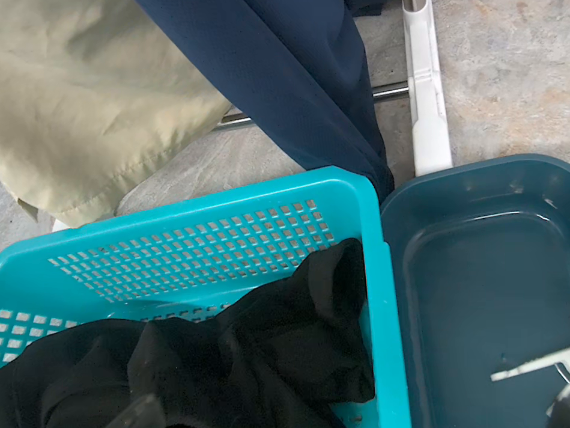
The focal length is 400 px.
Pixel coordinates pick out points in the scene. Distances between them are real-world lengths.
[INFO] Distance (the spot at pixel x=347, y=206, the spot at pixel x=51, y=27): 0.21 m.
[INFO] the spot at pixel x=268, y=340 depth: 0.29 m.
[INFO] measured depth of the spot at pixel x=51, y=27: 0.25 m.
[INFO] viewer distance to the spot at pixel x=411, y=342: 0.31 m.
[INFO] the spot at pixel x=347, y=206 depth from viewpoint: 0.30 m.
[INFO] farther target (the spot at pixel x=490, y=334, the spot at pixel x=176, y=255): The spot at pixel x=176, y=255.
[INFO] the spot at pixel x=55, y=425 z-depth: 0.32 m.
